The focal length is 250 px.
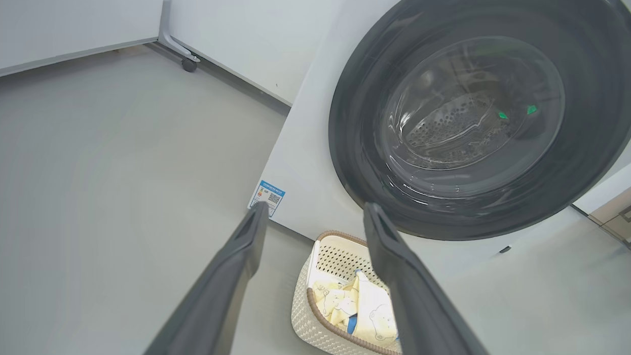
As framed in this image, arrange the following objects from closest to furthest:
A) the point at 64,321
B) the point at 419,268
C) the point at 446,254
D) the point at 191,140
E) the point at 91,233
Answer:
the point at 419,268
the point at 64,321
the point at 91,233
the point at 446,254
the point at 191,140

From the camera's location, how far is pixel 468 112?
47.4 cm

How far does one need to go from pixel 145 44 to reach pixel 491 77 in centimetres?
130.7

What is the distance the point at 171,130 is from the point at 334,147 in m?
0.590

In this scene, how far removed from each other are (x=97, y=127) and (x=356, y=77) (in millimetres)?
714

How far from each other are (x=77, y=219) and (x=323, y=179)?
1.669 feet

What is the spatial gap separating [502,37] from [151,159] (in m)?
0.817

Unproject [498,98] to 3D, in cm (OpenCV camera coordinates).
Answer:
(33.1, -14.3, 44.1)

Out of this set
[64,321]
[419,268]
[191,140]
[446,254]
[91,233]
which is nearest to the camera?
[419,268]

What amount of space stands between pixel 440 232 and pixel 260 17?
95.2 centimetres

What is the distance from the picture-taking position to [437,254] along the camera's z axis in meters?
0.630

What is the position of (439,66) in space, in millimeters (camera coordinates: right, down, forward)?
(215, -194, 428)

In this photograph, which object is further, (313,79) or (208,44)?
(208,44)

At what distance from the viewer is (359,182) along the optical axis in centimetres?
52.4

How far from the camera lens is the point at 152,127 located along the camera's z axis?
761 millimetres

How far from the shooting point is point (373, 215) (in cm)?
9.3

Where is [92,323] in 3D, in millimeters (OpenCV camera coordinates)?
(-364, 240, 391)

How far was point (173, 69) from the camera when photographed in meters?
1.042

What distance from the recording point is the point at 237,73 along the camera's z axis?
1076mm

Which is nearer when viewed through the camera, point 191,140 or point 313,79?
point 313,79

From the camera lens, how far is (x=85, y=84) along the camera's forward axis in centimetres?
75.8

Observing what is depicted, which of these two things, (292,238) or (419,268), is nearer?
(419,268)

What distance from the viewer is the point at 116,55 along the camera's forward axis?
945 mm
